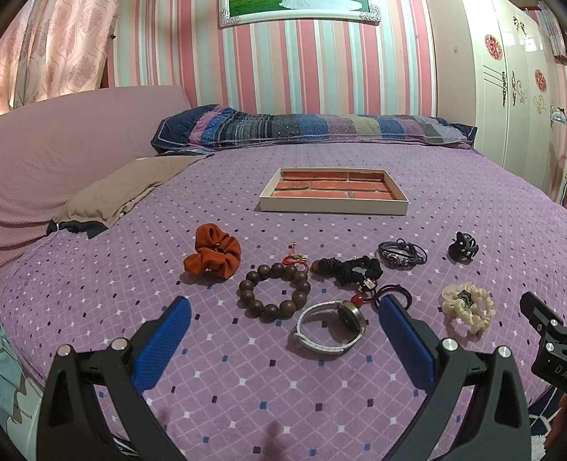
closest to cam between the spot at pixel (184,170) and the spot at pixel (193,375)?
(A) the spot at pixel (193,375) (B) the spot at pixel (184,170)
A
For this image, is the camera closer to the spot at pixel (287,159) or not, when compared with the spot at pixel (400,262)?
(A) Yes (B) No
B
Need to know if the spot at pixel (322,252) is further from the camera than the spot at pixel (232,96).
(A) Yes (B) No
B
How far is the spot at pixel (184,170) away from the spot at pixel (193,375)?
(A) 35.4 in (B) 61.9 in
A
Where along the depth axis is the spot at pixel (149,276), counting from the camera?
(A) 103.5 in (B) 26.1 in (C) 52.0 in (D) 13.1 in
D
